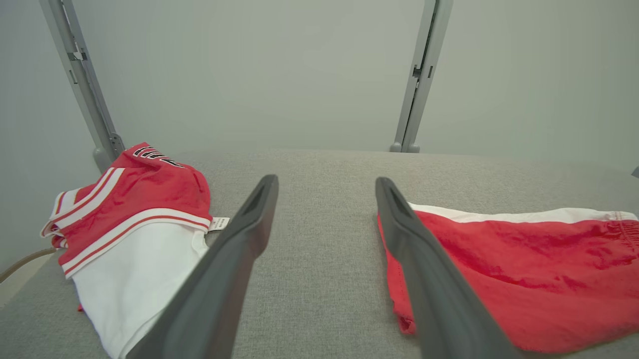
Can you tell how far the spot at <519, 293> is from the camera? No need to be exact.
21cm
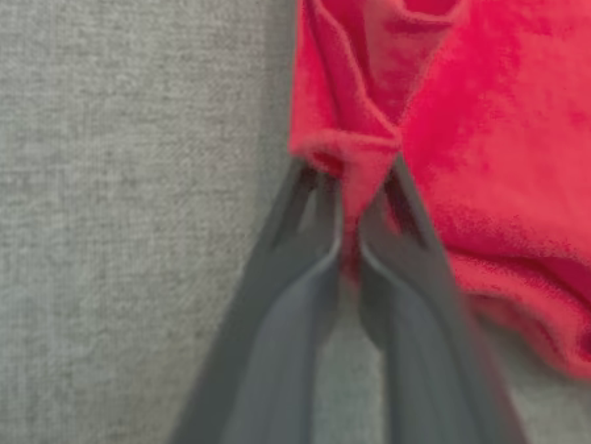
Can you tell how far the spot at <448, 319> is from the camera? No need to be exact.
7cm
